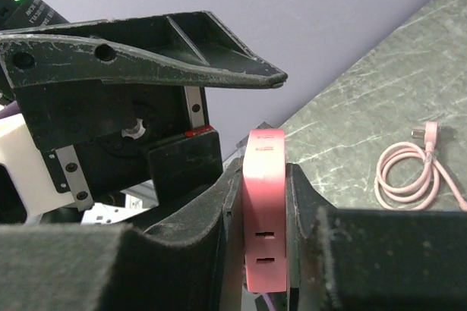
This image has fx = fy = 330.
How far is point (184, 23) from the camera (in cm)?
18.3
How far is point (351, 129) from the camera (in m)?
0.61
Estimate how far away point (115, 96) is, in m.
0.18
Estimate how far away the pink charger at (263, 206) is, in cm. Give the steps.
Actual size ≈ 6.9 cm
Edge pixels: (262, 130), (266, 292)
Size in pixels = √((266 − 262)² + (292 − 130)²) = 162 px
Depth = focal length × actual size / size in pixels = 330 × 6.9 / 162 = 14.1 cm
